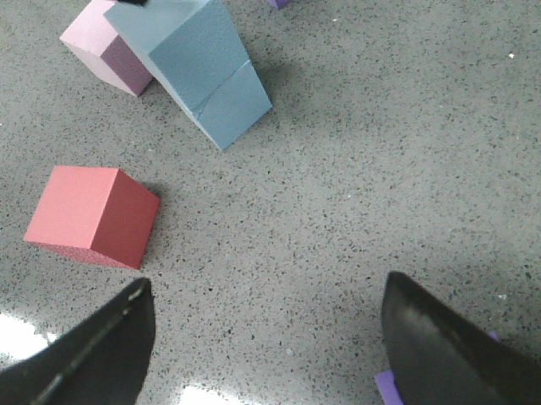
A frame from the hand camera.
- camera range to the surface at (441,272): 27.1 centimetres
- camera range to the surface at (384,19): 36.9 centimetres
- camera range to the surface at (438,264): 27.4 centimetres
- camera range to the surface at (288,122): 35.2 centimetres
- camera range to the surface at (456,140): 30.4 centimetres
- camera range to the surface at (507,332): 24.8 centimetres
